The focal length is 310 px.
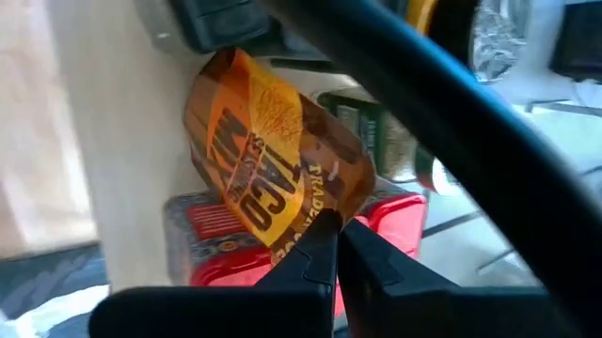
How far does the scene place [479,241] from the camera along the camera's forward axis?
7.562ft

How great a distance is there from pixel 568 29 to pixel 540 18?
14.32 inches

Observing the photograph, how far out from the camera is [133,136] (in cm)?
16.7

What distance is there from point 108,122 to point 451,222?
2.33 meters

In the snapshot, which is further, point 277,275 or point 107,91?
point 107,91

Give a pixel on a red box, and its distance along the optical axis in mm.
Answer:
(395, 221), 182 mm

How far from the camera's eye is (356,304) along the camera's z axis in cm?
7.6

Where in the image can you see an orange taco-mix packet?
[273,164]

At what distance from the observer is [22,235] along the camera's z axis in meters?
0.28

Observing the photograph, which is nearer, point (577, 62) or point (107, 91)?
point (107, 91)

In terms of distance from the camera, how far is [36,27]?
9.30 inches

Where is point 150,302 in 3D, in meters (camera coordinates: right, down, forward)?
(-0.018, 0.015, 0.035)

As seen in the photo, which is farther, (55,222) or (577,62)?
(577,62)

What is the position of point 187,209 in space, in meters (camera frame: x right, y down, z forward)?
(-0.065, 0.022, 0.169)

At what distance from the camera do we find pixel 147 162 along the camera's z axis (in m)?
0.17

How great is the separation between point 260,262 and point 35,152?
0.25 m

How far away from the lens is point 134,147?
0.555 ft

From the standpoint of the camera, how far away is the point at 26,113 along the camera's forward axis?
25.0 cm

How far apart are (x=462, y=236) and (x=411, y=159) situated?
7.652 feet
